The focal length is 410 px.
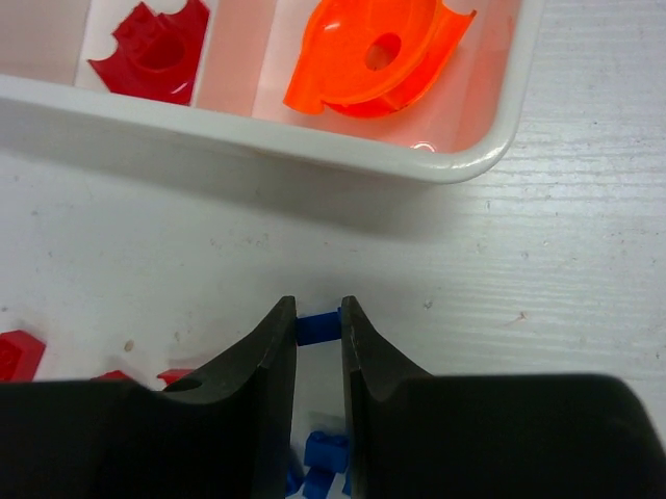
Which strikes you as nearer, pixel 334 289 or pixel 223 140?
pixel 223 140

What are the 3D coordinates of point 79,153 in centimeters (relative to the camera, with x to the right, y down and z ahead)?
(-11.6, -4.5, 18.6)

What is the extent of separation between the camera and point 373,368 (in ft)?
0.27

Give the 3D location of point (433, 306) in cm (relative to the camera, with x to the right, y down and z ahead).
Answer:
(3.6, 2.0, 15.2)

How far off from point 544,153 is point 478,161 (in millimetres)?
71

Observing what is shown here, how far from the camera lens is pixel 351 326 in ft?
0.36

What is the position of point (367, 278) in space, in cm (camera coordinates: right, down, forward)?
(1.2, 1.0, 15.7)

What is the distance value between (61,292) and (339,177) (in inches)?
5.47

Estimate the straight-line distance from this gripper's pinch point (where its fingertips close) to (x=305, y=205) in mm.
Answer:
41

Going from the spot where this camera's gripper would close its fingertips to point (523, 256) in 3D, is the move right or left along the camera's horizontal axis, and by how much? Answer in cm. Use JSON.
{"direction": "right", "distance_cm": 7.2}

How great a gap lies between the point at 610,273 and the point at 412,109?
90mm

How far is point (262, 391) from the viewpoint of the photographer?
7.3 cm

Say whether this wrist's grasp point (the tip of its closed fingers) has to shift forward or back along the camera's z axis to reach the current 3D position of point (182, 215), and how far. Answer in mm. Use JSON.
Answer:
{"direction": "forward", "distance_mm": 25}

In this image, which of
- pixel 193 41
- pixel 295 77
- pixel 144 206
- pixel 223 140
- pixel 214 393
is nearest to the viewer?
pixel 214 393

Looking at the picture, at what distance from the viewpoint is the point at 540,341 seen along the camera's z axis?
14.4cm

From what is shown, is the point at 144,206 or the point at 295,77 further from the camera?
the point at 144,206

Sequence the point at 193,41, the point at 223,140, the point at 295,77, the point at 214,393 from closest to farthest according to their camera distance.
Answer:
the point at 214,393, the point at 223,140, the point at 295,77, the point at 193,41

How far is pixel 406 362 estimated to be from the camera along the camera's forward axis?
0.09m

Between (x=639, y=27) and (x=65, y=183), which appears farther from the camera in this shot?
(x=65, y=183)

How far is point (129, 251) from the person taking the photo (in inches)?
7.07

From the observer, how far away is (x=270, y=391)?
0.08m

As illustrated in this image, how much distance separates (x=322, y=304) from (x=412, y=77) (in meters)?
0.09

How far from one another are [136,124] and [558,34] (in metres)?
0.14

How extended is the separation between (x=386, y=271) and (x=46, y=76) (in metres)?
0.16

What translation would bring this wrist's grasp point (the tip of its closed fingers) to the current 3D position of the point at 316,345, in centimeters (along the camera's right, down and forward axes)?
(-0.2, 1.7, 1.2)

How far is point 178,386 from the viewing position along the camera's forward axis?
0.239 feet

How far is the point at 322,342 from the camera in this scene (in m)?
0.16
